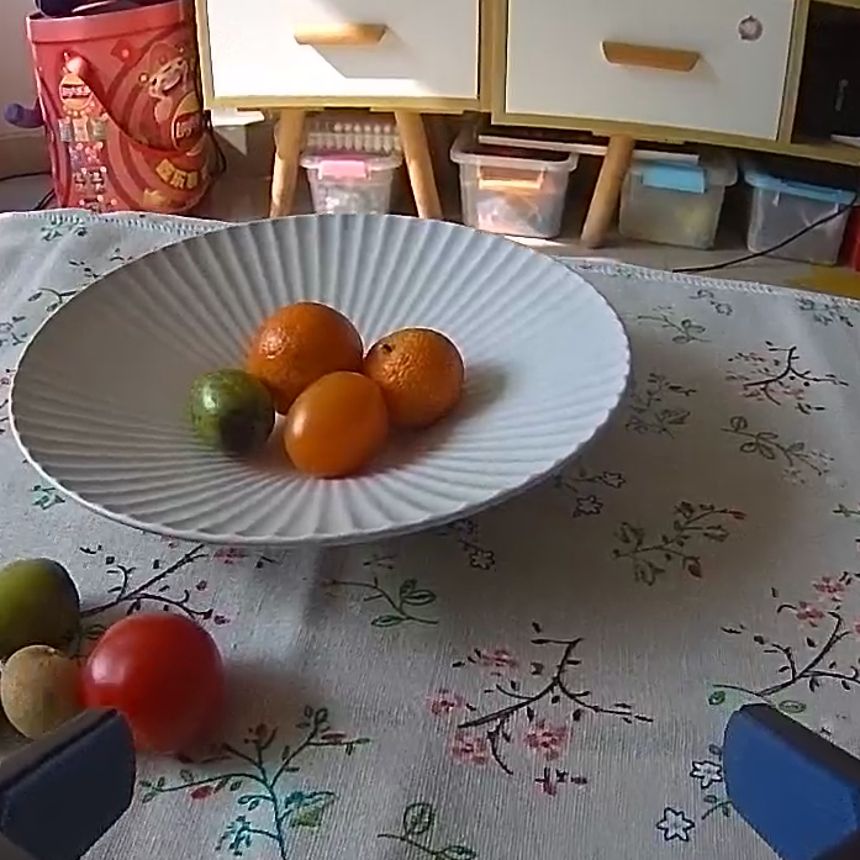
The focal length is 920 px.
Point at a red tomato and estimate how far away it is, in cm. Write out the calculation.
Pixel: (158, 666)
Edge pixels: (152, 612), (152, 752)
Size in pixels = 752 - 612 = 140 px
Physical size: about 3.5 cm
Distance from the camera = focal length * physical size / size in pixels = 920 * 3.5 / 140 = 23.0 cm
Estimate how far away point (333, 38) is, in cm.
106.5
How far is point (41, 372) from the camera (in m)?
0.299
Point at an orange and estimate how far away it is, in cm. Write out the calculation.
Pixel: (336, 427)
Edge pixels: (298, 468), (373, 383)
Size in pixels = sqrt((373 - 298)^2 + (468 - 383)^2) = 113 px
Physical size: about 3.7 cm
Distance from the camera = focal length * physical size / size in pixels = 920 * 3.7 / 113 = 30.1 cm
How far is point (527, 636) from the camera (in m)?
0.258
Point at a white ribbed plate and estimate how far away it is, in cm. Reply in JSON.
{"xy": [103, 378], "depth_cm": 31.4}
